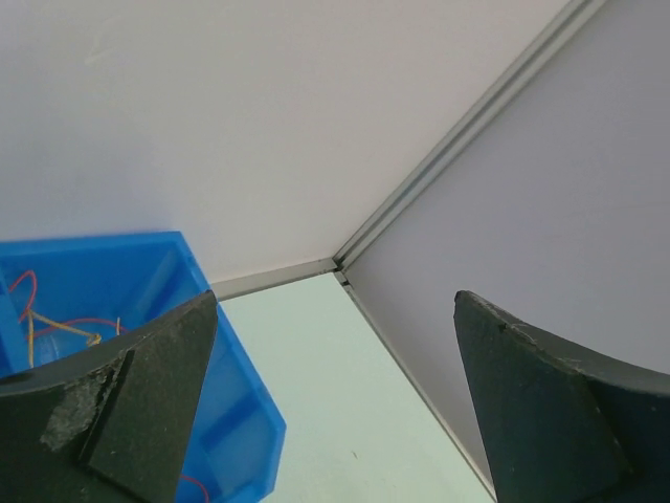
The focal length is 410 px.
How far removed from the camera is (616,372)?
7.8 cm

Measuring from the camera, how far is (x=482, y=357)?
12.3 centimetres

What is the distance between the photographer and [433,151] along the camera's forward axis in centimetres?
61.2

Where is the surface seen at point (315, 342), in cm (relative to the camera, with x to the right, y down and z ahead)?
(-3.2, 12.0, 56.2)

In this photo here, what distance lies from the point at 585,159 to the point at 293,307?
43.2 centimetres

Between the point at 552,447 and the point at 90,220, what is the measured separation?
33.5cm

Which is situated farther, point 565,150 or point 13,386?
point 565,150

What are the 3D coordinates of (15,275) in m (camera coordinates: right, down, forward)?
(-0.230, 0.015, 0.288)

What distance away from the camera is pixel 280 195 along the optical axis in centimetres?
45.6

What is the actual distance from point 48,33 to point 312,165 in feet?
0.89

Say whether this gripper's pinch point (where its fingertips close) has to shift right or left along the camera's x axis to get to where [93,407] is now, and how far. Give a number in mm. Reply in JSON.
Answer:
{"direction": "left", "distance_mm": 44}

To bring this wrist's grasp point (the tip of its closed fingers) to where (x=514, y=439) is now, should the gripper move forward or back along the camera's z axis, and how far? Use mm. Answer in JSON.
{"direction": "back", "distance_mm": 48}

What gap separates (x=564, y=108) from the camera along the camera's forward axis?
52.4 cm

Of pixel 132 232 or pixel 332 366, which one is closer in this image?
pixel 132 232

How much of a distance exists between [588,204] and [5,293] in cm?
60.5

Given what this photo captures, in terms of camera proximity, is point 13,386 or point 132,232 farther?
point 132,232

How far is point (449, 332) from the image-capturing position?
656 mm

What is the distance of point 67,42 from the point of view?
204 mm

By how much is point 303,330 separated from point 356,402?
0.12 metres

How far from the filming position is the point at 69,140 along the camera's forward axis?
0.25 metres

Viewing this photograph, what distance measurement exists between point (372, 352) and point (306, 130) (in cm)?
36.2

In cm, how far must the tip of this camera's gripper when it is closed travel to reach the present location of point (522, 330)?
6.6

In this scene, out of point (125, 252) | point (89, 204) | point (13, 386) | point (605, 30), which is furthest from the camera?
point (605, 30)

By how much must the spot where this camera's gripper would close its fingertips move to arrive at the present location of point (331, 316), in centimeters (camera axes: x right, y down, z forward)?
(-0.9, 7.6, 46.7)

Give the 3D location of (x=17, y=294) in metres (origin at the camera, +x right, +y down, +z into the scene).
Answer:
(-0.235, 0.029, 0.296)

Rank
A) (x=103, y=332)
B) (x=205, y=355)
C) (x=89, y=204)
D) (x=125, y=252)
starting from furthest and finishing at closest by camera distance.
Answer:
(x=103, y=332)
(x=125, y=252)
(x=89, y=204)
(x=205, y=355)

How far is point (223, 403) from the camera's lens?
34.9 cm
